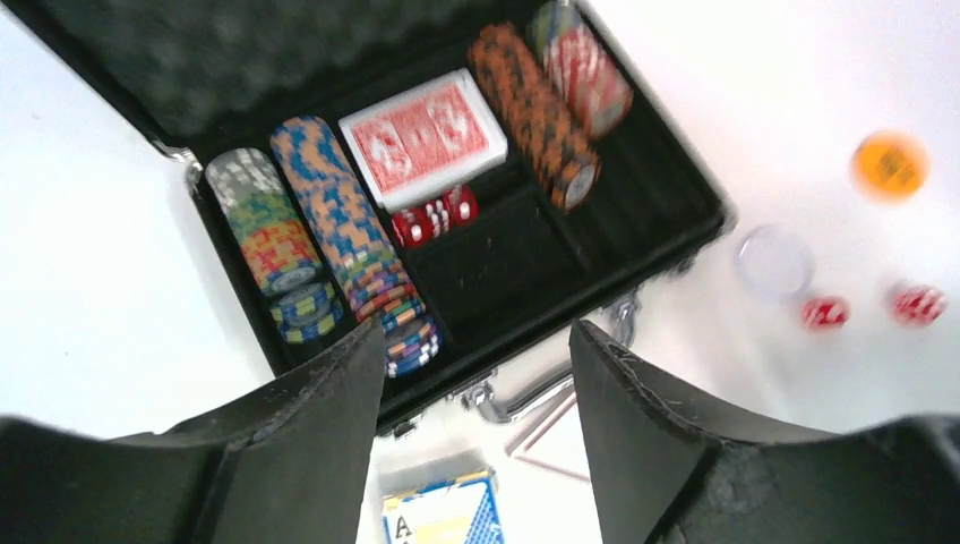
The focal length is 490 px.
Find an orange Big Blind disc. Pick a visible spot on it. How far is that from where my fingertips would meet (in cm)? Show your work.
Where the fingertips would meet: at (477, 332), depth ≈ 14.9 cm
Orange Big Blind disc: at (891, 167), depth ≈ 36.0 cm
Ahead = object depth − fingertip depth = 36.0 − 14.9 = 21.1 cm
Right of the fingertips ≈ 30.8 cm
Down from the fingertips ≈ -9.8 cm
Distance = √(ahead² + right² + down²) = √(21.1² + 30.8² + (-9.8)²) = 38.6 cm
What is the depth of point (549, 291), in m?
0.322
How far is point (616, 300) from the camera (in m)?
0.303
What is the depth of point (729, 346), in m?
0.328
